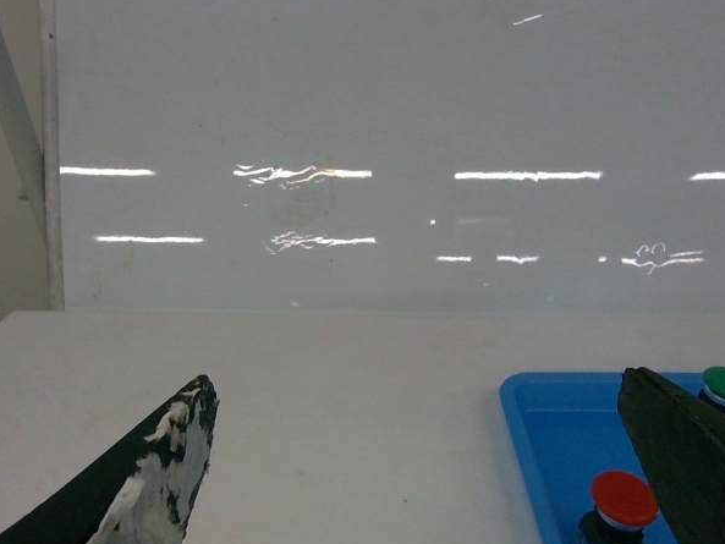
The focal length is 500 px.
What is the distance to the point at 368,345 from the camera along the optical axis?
1.898 ft

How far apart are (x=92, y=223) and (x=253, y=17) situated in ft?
1.098

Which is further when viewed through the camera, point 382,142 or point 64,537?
point 382,142

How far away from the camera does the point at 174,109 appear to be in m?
0.633

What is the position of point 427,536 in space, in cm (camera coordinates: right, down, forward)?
(4.8, 19.7, 36.2)

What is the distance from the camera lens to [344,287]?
653 millimetres

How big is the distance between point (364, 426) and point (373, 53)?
43.2 centimetres

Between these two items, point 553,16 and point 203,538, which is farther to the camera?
point 553,16

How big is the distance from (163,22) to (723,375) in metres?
0.702

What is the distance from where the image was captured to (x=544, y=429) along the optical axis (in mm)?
445

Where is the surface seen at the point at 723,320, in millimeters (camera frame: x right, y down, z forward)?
(456, 62, 608)

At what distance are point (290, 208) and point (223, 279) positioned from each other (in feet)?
0.428

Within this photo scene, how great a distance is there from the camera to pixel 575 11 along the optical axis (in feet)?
1.915

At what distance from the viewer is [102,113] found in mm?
640

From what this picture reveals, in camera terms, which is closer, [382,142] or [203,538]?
[203,538]

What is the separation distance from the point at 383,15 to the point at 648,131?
1.166 ft

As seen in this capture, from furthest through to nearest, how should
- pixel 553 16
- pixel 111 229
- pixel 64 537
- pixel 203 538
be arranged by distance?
1. pixel 111 229
2. pixel 553 16
3. pixel 203 538
4. pixel 64 537

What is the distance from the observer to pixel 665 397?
0.283 feet

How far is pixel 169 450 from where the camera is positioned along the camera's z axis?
0.079 meters

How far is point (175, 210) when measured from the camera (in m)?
0.652

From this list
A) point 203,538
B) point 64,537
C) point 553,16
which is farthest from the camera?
point 553,16

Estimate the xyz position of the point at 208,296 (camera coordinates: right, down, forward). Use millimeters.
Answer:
(-204, 33, 665)

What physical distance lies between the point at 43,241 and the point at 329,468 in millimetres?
554
